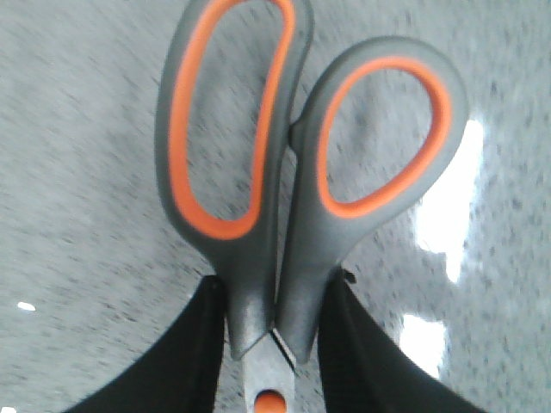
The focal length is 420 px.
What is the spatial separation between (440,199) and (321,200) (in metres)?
0.094

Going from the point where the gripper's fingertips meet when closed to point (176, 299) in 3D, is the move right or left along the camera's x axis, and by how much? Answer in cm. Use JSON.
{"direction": "left", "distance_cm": 4.7}

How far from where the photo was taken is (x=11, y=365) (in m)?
0.218

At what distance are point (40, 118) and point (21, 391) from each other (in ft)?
0.454

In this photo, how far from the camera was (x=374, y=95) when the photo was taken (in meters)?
0.181

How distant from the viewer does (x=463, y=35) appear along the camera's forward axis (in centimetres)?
17.5

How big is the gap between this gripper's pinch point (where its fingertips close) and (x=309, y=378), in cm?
9.4

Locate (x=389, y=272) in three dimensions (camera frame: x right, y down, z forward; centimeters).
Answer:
(4.9, 3.6, 18.4)

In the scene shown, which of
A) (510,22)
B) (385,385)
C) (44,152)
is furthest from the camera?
(44,152)

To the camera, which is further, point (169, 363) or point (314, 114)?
point (314, 114)

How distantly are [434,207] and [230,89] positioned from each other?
4.04 inches

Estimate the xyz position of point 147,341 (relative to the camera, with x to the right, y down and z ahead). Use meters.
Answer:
(-0.061, 0.073, 0.204)

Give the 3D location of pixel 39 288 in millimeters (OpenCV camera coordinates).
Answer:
(-118, 49, 213)

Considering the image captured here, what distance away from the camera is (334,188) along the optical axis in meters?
0.186

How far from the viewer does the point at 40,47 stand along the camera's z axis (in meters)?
0.205

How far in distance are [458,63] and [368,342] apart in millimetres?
136

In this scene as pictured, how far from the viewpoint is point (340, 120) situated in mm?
184

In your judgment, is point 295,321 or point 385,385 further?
point 295,321

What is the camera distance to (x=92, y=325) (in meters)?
0.209

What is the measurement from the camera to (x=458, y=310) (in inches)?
7.07

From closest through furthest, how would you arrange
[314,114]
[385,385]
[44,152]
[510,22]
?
[385,385]
[314,114]
[510,22]
[44,152]

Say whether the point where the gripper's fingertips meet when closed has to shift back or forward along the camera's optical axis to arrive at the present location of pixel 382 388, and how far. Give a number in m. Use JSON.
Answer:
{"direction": "back", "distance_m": 0.049}

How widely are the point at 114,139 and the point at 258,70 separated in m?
0.076

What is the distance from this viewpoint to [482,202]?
0.176 metres

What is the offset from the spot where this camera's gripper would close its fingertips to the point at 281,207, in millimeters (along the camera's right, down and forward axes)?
(3, -25, 66)

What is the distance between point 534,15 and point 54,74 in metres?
0.212

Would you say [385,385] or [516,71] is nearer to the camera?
[385,385]
